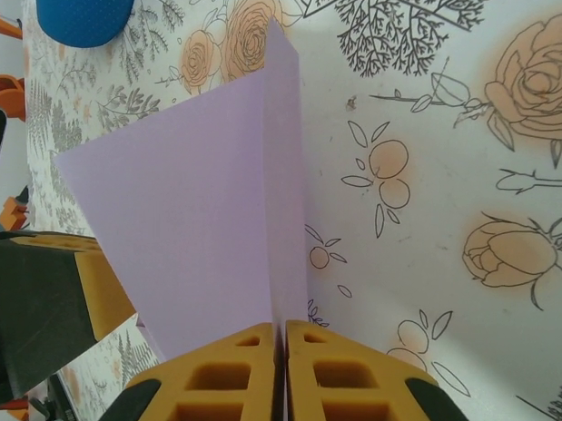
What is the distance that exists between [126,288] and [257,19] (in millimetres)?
116

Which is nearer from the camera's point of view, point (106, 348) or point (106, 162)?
point (106, 162)

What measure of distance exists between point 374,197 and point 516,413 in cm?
6.4

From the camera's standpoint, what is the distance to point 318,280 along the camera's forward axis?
128 mm

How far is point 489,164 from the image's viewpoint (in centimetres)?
8.6

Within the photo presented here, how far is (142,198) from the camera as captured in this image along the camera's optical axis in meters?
0.123

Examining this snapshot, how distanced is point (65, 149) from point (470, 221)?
38.2cm

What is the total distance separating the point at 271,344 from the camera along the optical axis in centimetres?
7.8

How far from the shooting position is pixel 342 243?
11.9 cm

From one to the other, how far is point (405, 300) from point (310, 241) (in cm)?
3.8

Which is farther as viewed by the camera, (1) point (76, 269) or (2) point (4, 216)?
(2) point (4, 216)

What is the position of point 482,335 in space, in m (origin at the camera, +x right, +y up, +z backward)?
(0.051, -0.031, -0.090)

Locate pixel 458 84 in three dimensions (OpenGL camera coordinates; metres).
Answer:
(0.045, 0.032, -0.089)

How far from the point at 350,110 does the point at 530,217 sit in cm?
5.8

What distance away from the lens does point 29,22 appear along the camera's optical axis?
43.2 cm

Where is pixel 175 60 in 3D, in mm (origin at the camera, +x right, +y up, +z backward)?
(-56, 79, -188)

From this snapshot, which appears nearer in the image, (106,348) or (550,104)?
(550,104)

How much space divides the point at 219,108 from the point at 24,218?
2.066 feet

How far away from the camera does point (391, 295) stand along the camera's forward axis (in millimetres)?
107

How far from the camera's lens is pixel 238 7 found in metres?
0.148

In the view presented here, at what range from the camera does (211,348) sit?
76mm

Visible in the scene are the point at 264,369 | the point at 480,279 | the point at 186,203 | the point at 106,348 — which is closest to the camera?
the point at 264,369

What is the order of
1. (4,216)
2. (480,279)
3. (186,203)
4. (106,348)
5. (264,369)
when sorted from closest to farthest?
1. (264,369)
2. (480,279)
3. (186,203)
4. (106,348)
5. (4,216)
